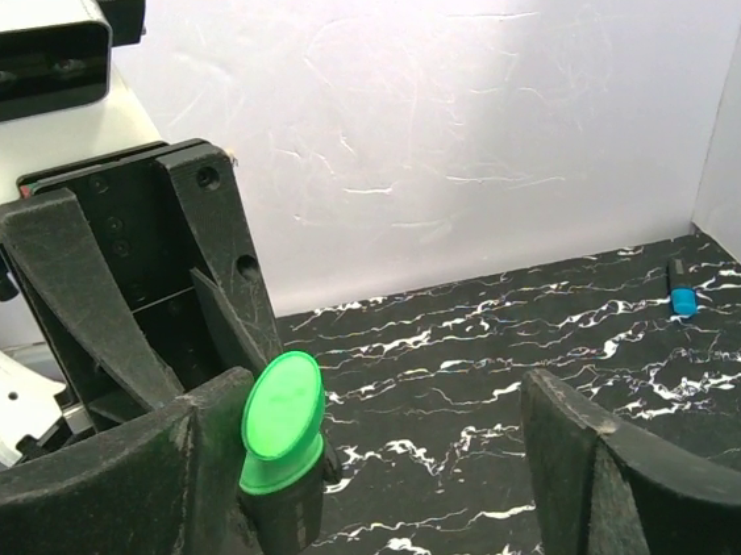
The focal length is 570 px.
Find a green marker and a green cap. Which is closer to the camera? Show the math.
Green marker: pixel (283, 476), depth ≈ 15.8 cm
Green cap: pixel (283, 412), depth ≈ 13.4 cm
Depths: 13.4 < 15.8
Closer: green cap
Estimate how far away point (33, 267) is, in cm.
16.2
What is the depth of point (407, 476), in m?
0.56
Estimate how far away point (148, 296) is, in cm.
20.4
